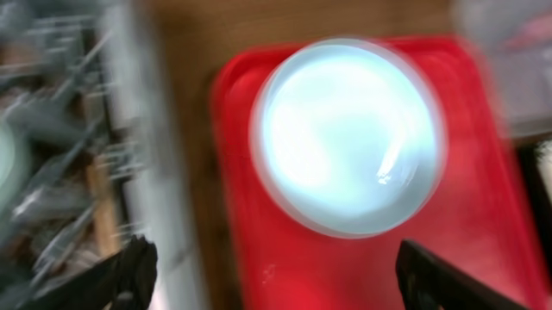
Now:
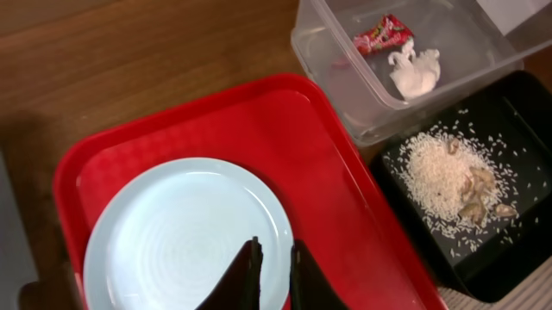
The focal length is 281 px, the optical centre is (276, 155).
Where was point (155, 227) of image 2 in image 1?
[308, 155]
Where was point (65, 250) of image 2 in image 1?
[217, 153]
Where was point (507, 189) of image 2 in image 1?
out of view
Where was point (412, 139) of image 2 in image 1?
out of view
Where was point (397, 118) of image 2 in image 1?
out of view
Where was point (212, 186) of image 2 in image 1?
[368, 129]
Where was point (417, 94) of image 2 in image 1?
out of view
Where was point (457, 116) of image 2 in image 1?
out of view
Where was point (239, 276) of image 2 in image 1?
on the gripper
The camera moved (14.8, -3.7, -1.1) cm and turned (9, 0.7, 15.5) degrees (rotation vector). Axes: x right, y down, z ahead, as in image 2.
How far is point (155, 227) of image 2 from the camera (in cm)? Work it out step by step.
Same point in image 1: (308, 155)
Lens distortion: small
With the camera's turn undone = (308, 155) rotated by (-9, -0.7, -15.5) degrees = (310, 191)
Shift in x = 310 - 155 = 155 px
Pixels from centre = 310 - 276 = 34 px
Depth = (focal length × move right - pixels from centre × move ahead) / shift = (281 × 14.8 - 34 × (-1.1)) / 155 = (4158.8 - (-37.4)) / 155 = 4196.2 / 155 = 27.1 cm
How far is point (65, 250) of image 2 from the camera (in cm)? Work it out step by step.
Same point in image 1: (217, 153)
Lens distortion: small
With the camera's turn undone = (217, 153) rotated by (-9, -0.7, -15.5) degrees = (220, 214)
Shift in x = 220 - 65 = 155 px
Pixels from centre = 220 - 276 = -56 px
Depth = (focal length × move right - pixels from centre × move ahead) / shift = (281 × 14.8 - (-56) × (-1.1)) / 155 = (4158.8 - 61.6) / 155 = 4097.2 / 155 = 26.4 cm
